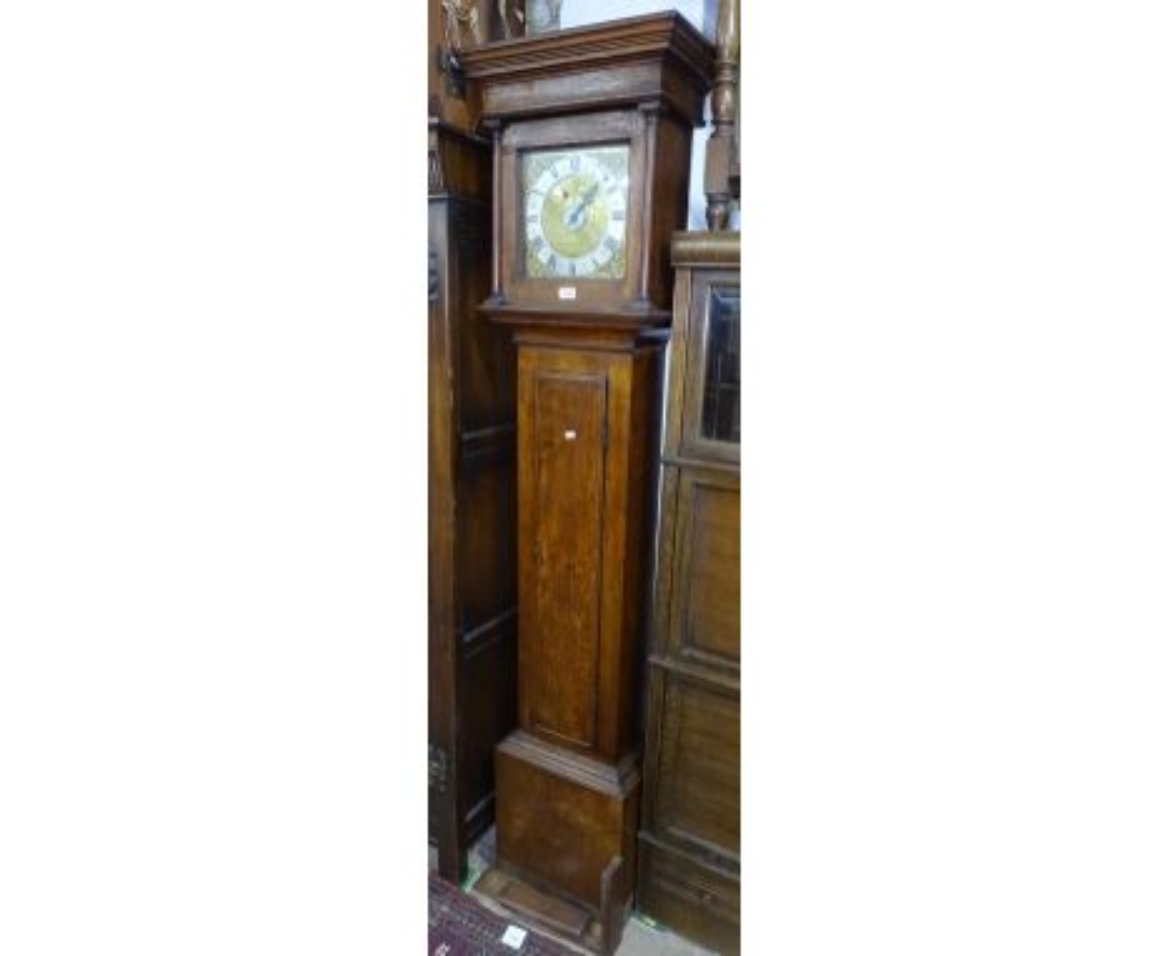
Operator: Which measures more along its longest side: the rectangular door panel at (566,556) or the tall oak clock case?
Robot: The tall oak clock case
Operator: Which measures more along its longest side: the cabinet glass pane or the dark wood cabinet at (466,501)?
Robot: The dark wood cabinet
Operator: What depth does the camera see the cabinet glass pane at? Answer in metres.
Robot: 1.77 m
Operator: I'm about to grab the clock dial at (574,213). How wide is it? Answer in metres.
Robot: 0.27 m
